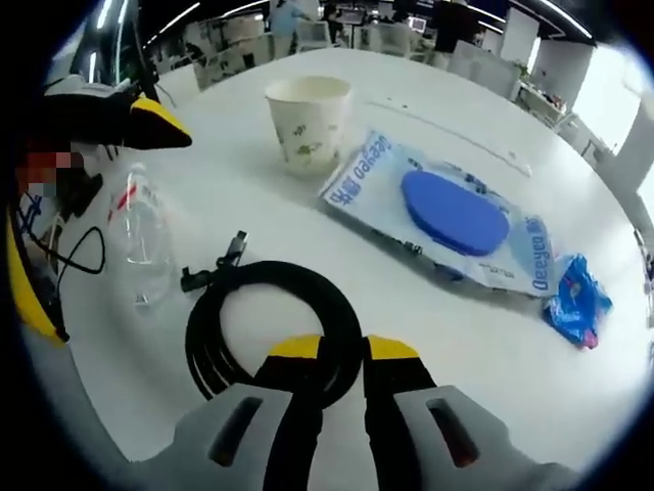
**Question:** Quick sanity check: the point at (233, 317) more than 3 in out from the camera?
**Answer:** Yes

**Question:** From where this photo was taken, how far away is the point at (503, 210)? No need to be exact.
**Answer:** 7 in

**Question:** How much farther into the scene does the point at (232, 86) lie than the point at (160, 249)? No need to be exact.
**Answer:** 10 in

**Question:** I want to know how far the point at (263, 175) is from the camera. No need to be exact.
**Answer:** 8 in

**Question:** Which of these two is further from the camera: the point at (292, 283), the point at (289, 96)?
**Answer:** The point at (289, 96)

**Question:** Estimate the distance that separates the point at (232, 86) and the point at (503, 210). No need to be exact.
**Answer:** 23 in

